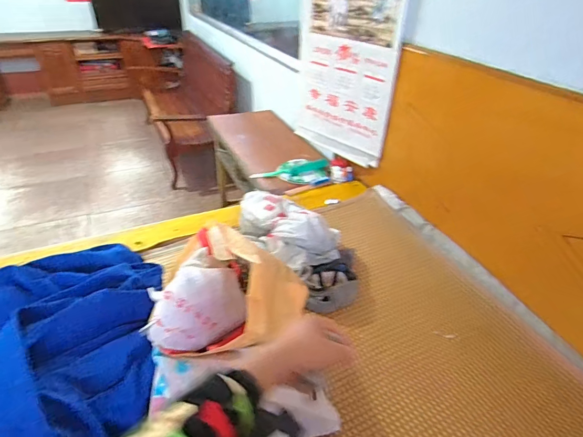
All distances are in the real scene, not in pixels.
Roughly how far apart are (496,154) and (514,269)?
1.031ft

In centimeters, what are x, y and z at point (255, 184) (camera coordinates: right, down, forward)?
(-15.6, -14.7, 160.6)

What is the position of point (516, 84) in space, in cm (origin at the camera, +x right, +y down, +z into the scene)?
(52.2, -31.2, 86.1)

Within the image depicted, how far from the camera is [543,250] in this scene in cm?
91.1

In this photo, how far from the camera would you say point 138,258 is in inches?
43.07

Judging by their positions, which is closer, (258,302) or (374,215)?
(258,302)

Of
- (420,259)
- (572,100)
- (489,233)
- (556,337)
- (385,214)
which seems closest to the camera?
(572,100)

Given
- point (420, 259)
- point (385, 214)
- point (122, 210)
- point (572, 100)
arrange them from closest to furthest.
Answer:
1. point (572, 100)
2. point (420, 259)
3. point (385, 214)
4. point (122, 210)

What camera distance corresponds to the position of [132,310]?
32.89 inches

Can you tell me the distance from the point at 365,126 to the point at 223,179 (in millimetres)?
1123

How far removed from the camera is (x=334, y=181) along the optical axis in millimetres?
1575

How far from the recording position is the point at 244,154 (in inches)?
76.04

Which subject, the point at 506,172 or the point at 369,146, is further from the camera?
the point at 369,146

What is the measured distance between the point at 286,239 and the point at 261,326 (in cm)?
36.8

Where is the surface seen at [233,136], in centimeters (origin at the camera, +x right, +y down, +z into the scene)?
(-31.4, -44.8, 201.9)

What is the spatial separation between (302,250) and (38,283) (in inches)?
26.37

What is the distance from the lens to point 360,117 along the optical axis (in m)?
1.424

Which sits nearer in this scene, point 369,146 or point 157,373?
point 157,373

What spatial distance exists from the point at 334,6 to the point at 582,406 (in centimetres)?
139.7

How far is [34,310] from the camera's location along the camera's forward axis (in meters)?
0.796

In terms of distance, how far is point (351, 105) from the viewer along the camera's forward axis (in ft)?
4.729

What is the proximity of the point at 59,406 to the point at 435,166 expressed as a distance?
1.146 m

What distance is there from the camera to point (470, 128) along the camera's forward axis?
3.403 ft
